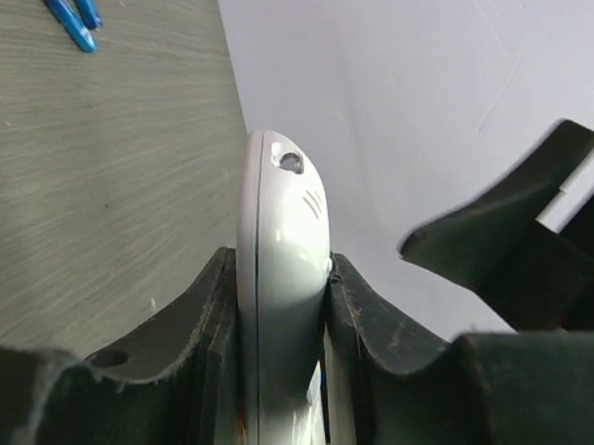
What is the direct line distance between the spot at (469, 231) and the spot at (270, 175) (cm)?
15.3 centimeters
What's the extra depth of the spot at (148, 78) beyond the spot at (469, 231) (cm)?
18.2 centimeters
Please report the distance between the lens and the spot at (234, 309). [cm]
11.1 centimeters
